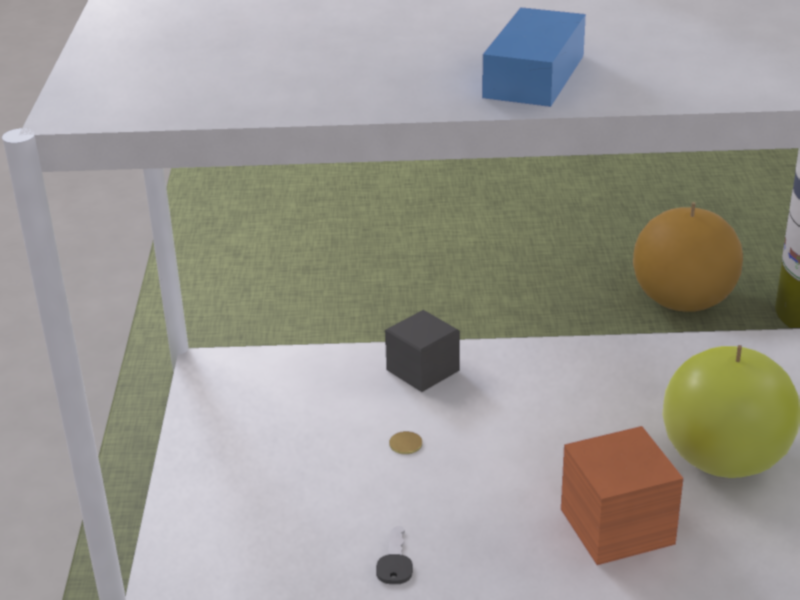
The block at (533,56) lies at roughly 52 cm from the camera.
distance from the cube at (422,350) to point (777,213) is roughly 38 cm
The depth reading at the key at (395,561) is 70 cm.
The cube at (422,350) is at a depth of 81 cm.
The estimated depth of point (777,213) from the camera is 104 cm.
